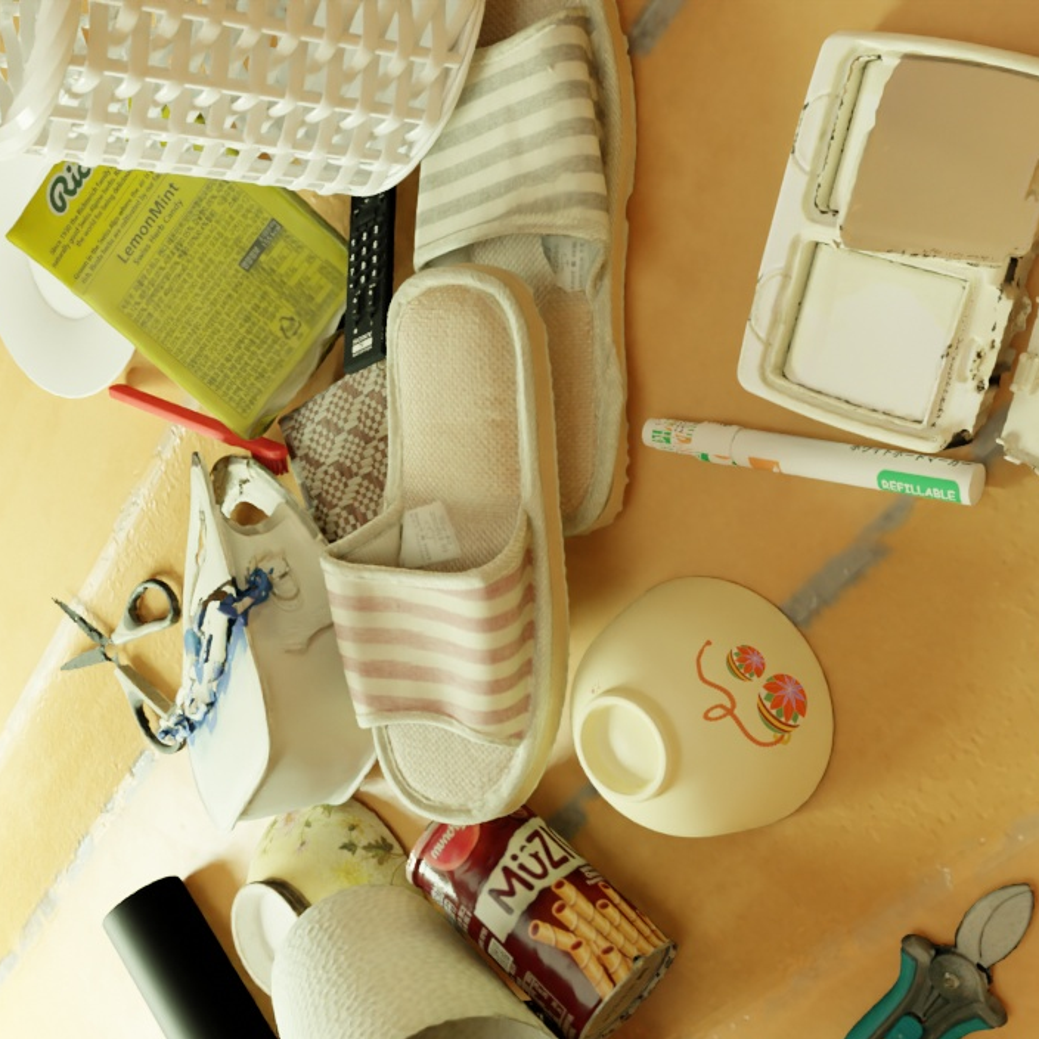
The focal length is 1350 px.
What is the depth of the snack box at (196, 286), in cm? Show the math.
Edges: (54, 164), (308, 379)
True size ≈ 17.8 cm
Apparent size = √((308 − 54)² + (379 − 164)²) = 333 px
Distance = focal length × true size / apparent size = 1350 × 17.8 / 333 = 72.2 cm
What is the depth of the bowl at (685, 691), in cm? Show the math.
Edges: (569, 706), (833, 706)
True size ≈ 11.5 cm
Apparent size = 833 − 569 = 264 px
Distance = focal length × true size / apparent size = 1350 × 11.5 / 264 = 58.8 cm
